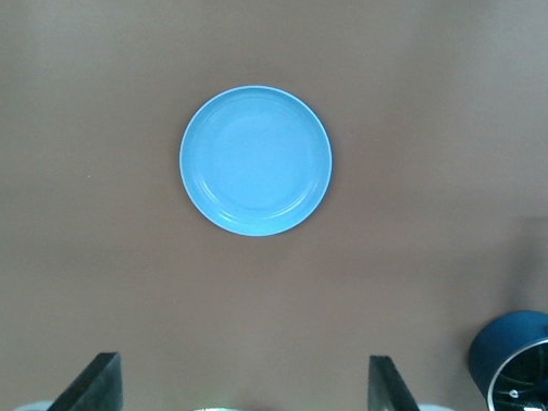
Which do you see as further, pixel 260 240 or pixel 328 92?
pixel 260 240

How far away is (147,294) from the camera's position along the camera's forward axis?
2.062 feet

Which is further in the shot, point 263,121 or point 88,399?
point 263,121

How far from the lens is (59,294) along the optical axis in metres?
0.631

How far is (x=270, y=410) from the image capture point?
2.227 ft

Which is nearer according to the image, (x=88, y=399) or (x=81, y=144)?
(x=88, y=399)

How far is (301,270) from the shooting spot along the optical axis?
0.614 m

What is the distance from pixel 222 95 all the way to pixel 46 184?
28.1 centimetres

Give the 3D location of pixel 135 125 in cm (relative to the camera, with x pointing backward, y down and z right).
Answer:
(-56.5, -10.7, -18.5)

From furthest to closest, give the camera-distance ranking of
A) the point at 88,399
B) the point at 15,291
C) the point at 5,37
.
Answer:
the point at 15,291, the point at 5,37, the point at 88,399

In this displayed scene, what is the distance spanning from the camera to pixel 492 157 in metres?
0.565

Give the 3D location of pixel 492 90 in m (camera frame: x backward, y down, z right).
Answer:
(-0.543, -0.149, 0.283)

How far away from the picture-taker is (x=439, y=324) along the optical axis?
0.633 meters

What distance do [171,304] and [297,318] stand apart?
0.628 feet

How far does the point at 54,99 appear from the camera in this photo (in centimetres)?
55.8

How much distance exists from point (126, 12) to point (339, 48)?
0.271m

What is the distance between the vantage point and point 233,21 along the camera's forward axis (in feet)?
1.735

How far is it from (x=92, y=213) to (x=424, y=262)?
481 mm

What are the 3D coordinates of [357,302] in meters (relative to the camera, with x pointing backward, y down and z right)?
(-0.626, 0.146, 0.124)

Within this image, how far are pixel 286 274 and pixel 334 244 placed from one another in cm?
8.3

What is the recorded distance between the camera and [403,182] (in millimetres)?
577

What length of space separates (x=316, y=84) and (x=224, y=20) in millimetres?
141

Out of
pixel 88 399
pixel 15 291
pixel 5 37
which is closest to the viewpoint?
pixel 88 399
